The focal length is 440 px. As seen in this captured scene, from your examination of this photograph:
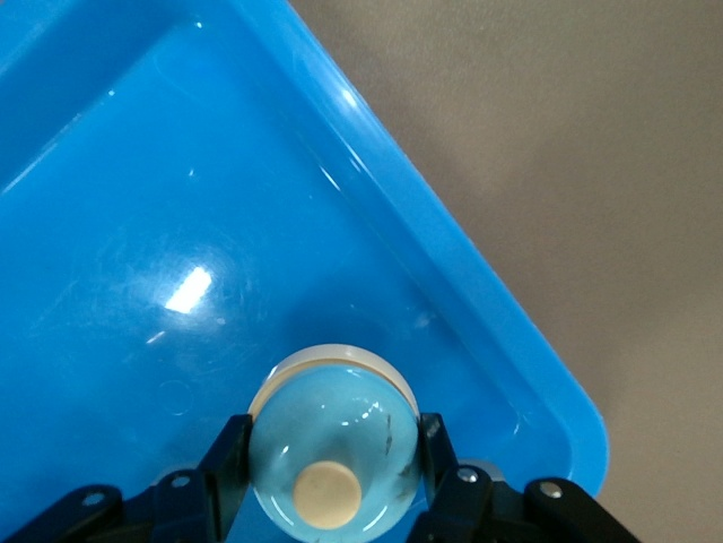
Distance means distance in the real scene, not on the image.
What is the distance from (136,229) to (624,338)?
21.1 centimetres

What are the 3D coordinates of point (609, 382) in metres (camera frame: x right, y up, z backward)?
(0.109, -0.049, -0.192)

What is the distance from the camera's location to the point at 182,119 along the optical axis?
0.168 m

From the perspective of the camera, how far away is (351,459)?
0.125m

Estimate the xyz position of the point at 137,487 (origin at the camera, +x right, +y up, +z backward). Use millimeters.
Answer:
(-103, -97, -196)

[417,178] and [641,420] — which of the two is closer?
[417,178]

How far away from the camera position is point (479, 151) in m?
0.174

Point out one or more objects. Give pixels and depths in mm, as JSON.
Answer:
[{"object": "blue bell", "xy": [332, 453], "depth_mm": 125}]

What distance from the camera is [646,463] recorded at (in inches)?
7.85

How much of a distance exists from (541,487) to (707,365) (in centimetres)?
13.9

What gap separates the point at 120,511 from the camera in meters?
0.105

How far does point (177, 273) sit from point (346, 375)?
88mm

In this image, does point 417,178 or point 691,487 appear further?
point 691,487

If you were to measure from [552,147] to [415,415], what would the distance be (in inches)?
4.62

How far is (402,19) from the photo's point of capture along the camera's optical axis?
16.5cm

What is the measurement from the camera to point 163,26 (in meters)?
0.158

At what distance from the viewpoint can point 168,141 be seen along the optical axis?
169 millimetres

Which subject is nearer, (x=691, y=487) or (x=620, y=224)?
(x=620, y=224)
